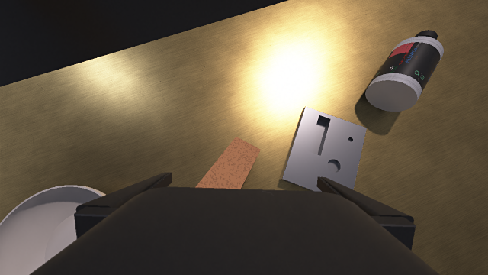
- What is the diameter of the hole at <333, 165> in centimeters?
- 2.0 cm
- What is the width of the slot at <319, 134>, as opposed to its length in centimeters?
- 1.9 cm
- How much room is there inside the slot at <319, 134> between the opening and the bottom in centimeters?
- 1.4 cm
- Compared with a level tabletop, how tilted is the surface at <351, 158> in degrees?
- 0°
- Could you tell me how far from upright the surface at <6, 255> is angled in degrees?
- 40°
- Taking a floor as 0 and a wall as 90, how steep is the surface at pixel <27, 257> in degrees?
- 30°
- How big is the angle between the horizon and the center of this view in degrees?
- 75°
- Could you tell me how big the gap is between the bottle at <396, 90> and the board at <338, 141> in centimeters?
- 5.5 cm
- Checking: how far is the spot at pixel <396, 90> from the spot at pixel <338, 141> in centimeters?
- 10.9 cm
